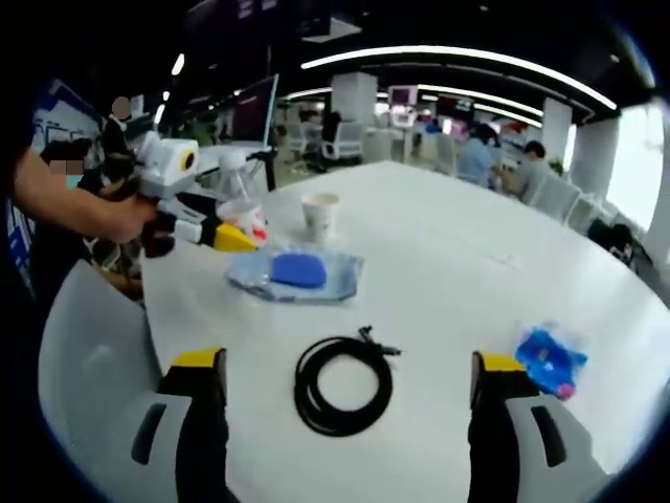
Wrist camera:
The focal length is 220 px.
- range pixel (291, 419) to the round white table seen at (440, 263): 34.5 cm
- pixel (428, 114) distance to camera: 416.1 cm
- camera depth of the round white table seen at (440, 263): 38.4 cm
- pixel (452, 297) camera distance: 31.3 cm
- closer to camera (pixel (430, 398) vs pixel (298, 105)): pixel (430, 398)
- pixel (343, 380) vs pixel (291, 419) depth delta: 4.0 cm
